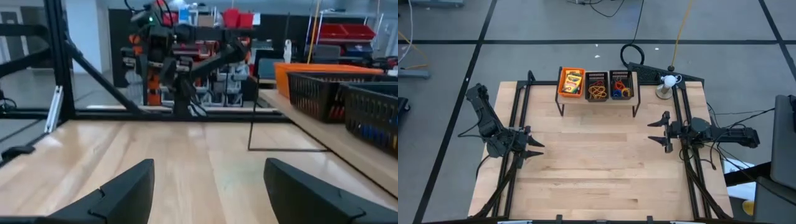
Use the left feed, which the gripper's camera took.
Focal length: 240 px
* **the black bins located at x=382, y=112 fingertip range:** 7.8 in
